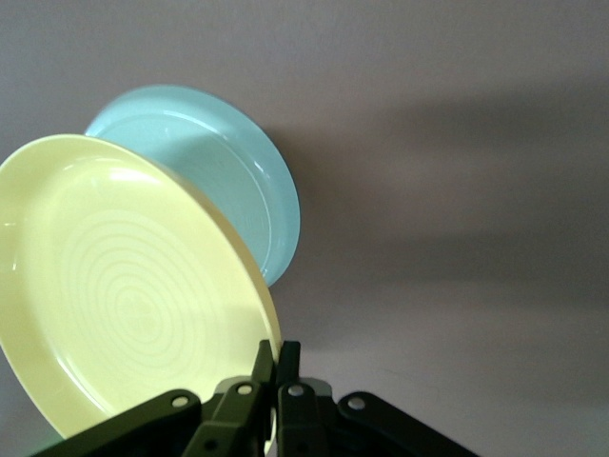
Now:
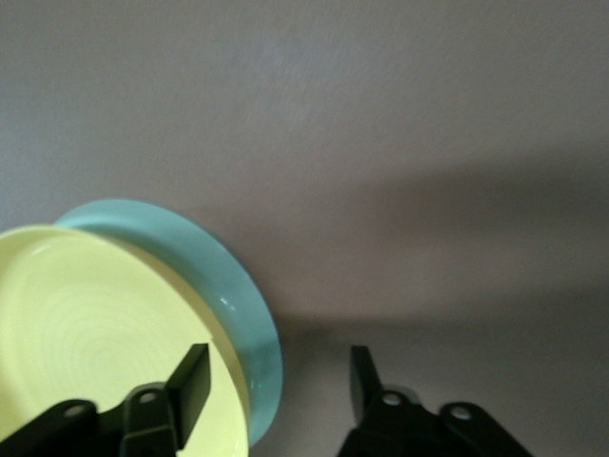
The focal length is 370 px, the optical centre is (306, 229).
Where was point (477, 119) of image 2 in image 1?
[458, 33]
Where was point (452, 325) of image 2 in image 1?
[424, 187]
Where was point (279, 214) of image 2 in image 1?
[304, 102]
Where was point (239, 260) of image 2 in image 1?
[270, 139]
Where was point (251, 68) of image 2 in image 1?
out of view
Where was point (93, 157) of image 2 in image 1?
[144, 48]
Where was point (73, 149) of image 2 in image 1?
[125, 41]
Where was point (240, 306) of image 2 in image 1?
[271, 173]
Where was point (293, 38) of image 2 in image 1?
out of view
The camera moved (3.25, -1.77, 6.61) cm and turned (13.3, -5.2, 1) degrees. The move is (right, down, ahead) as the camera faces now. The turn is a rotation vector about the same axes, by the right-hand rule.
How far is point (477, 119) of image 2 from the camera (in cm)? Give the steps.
Match in image 1: (458, 33)
Lens distortion: small
Corrected for the turn = (458, 33) rotated by (-13.3, 5.2, -1) degrees = (480, 125)
Parallax in y = 125 - 119 = 6 px, too small to triangulate
Depth by eye ~ 14.6 cm
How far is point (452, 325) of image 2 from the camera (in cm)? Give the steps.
Match in image 1: (424, 187)
Lens distortion: small
Corrected for the turn = (424, 187) rotated by (-13.3, 5.2, -1) degrees = (462, 271)
Parallax in y = 271 - 325 = -54 px
Pixels from centre = 271 - 229 = 42 px
Depth = (focal length * move down - pixels from centre * move ahead) / parallax = (370 * (-1.77) - 42 * 6.61) / (-54) = (-654.9 - 277.62) / (-54) = -932.52 / (-54) = 17.3 cm
